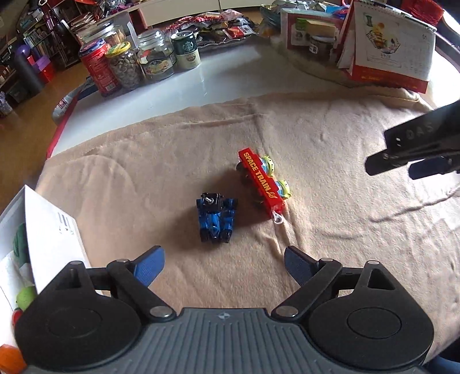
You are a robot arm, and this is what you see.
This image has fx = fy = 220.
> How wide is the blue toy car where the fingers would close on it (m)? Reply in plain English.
0.042 m, roughly.
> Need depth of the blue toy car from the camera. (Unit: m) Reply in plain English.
I'd say 0.234 m.
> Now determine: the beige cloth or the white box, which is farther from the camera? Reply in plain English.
The more distant is the beige cloth.
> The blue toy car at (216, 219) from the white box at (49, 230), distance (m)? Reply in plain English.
Approximately 0.216 m.
